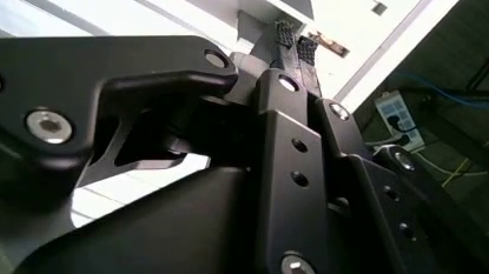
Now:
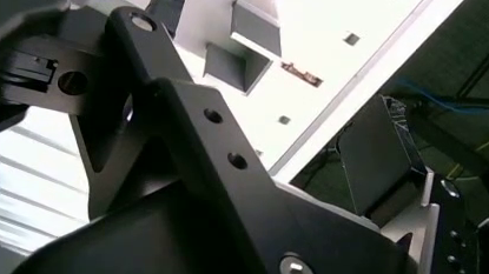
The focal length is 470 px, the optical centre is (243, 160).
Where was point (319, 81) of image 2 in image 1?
[346, 51]
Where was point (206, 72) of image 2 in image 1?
[239, 39]
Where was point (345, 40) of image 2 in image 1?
[373, 10]
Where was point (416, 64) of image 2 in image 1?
[426, 57]
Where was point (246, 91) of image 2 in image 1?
hidden
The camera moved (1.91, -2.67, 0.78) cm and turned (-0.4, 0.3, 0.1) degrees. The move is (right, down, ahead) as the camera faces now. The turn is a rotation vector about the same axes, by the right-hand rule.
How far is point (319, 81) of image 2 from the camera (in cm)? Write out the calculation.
Same point in image 1: (346, 51)
Lens distortion: small
Corrected for the turn = (346, 51) rotated by (0.4, -0.3, -0.1) degrees = (343, 47)
Parallax in y = 47 - 81 = -34 px
Pixels from centre = 47 - 160 = -113 px
Depth = (focal length · move down - pixels from centre · move ahead) / parallax = (470 · (-2.67) - (-113) · 0.78) / (-34) = (-1254.9 - (-88.14)) / (-34) = -1166.76 / (-34) = 34.3 cm
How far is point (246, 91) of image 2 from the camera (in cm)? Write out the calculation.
Same point in image 1: hidden, so can't triangulate
Estimated depth ≈ 29.6 cm
